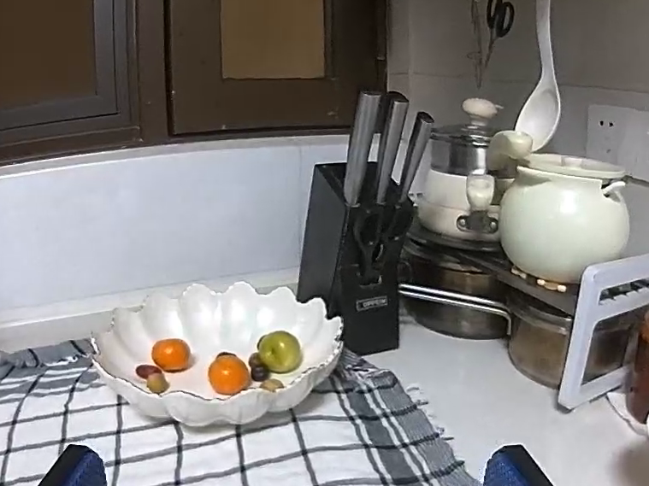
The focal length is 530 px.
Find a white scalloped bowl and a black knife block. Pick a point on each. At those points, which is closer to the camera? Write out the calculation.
White scalloped bowl: at (237, 318), depth: about 69.9 cm
Black knife block: at (351, 248), depth: about 61.6 cm
Depths: 61.6 < 69.9
Closer to the camera: black knife block
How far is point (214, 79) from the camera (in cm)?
72.6
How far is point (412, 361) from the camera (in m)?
0.651
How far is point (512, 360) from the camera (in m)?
0.629
